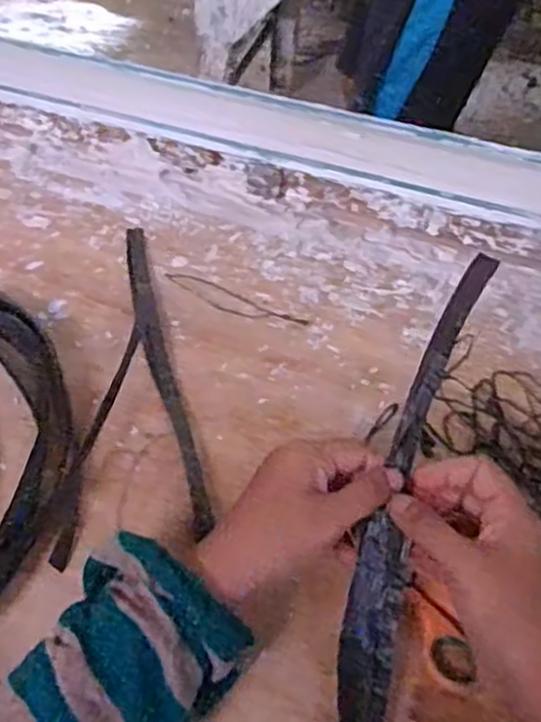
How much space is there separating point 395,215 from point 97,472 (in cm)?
34.3

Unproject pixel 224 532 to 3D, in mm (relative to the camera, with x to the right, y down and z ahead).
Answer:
(-26, 94, 436)

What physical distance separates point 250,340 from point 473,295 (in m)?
0.23

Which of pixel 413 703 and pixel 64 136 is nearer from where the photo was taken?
pixel 413 703

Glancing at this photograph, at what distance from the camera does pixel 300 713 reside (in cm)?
45.2

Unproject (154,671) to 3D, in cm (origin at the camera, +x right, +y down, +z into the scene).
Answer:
(-5.9, 15.4, 39.7)

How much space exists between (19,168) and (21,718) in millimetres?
515

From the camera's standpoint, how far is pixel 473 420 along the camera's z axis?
1.861 feet

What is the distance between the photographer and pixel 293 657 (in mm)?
470

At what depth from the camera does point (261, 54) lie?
224.2 centimetres

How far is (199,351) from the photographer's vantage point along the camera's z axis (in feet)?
1.97

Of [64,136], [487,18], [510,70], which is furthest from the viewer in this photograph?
[510,70]

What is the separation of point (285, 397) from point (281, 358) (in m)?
0.04

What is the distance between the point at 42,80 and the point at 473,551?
0.60 meters

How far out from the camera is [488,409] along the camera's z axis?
570 mm

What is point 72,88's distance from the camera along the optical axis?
73.0cm

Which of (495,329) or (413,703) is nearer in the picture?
(413,703)

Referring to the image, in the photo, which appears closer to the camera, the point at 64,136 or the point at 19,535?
the point at 19,535

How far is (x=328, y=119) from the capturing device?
71.1 centimetres

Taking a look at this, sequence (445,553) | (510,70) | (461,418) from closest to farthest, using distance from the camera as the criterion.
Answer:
(445,553)
(461,418)
(510,70)

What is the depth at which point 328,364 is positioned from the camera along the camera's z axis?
591 millimetres

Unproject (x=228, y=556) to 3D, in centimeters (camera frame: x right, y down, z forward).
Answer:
(-2.4, 10.5, 42.7)

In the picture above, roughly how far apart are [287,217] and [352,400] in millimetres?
206
